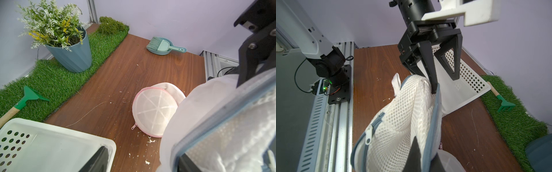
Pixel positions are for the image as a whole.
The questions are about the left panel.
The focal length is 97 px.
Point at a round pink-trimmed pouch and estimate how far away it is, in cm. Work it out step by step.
Position in the image: (154, 110)
Endpoints: (140, 129), (168, 82)
Size in the image = √((168 − 140)² + (129 − 82)²) = 55 px
Real size ≈ 18.1 cm
Depth = focal length × real size ÷ size in the image = 97 × 18.1 ÷ 55 = 31.9 cm
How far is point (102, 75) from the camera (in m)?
0.418
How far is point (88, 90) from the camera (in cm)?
37.4
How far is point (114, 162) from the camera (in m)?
0.272
